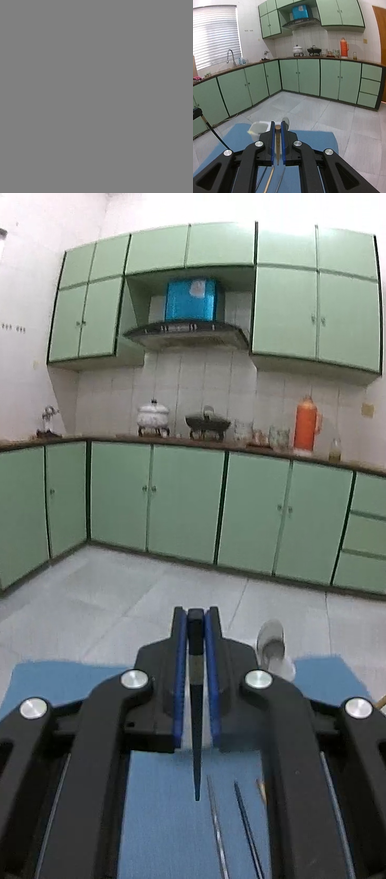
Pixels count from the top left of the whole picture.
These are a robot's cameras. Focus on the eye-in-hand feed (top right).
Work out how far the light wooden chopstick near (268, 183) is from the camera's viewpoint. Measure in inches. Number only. 9.7
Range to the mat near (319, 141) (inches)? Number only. 17.1
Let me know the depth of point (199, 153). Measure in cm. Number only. 73.1
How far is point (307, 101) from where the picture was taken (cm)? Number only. 189.4
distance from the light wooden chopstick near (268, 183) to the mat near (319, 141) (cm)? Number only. 29.5
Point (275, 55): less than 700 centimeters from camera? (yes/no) Yes
